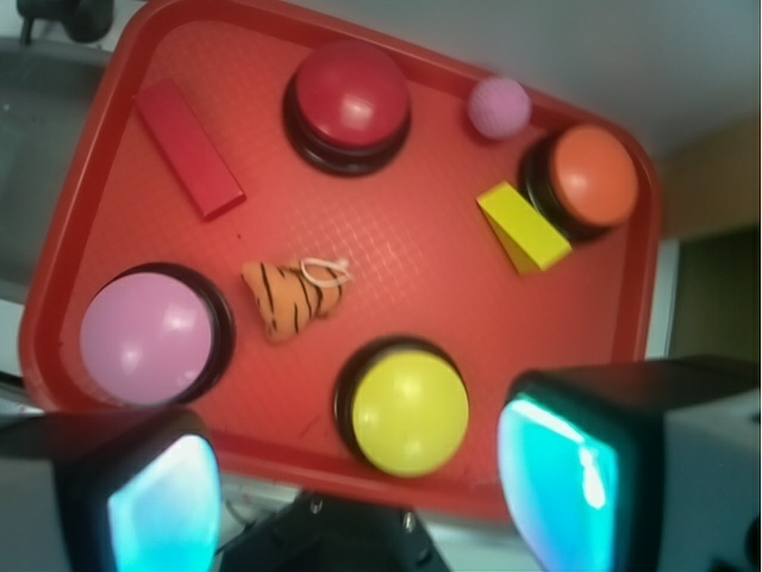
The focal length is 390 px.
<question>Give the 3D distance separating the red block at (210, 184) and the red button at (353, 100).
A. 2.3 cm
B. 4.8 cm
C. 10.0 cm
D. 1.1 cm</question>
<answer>C</answer>
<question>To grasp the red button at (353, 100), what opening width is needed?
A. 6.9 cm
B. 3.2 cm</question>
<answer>A</answer>
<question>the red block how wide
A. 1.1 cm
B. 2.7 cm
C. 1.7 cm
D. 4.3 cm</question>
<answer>B</answer>
